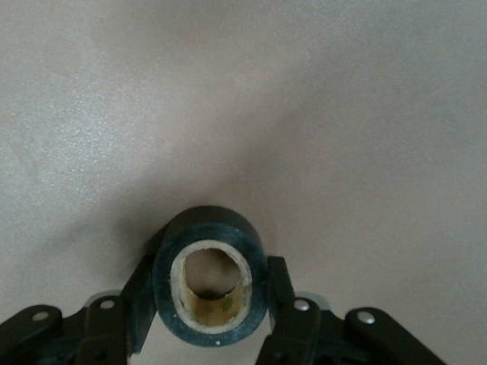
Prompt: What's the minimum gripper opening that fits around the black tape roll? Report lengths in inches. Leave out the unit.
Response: 1.7

